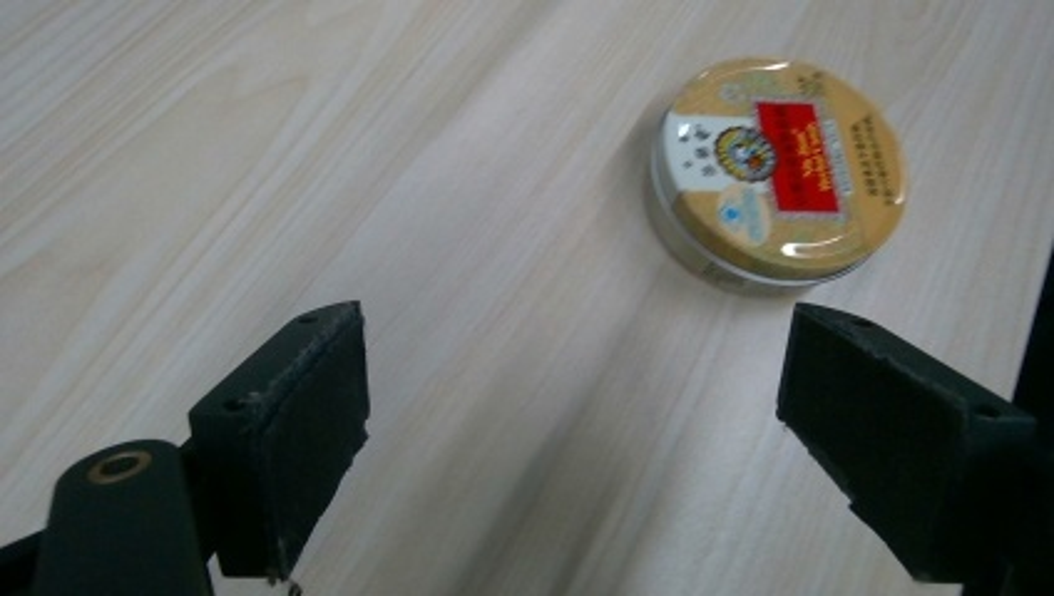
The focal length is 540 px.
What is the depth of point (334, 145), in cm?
16.9
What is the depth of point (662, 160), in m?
0.15
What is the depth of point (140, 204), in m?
0.16
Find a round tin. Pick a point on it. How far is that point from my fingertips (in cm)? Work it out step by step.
Where the fingertips would meet: pixel (573, 334), depth ~ 11.4 cm
Round tin: pixel (776, 202), depth ~ 14.5 cm
Forward = object depth - fingertip depth = 14.5 - 11.4 = 3.1 cm
Right of the fingertips ~ 5.8 cm
Down from the fingertips ~ -3.3 cm
Distance = sqrt(forward**2 + right**2 + down**2) = sqrt(3.1**2 + 5.8**2 + (-3.3)**2) = 7.4 cm
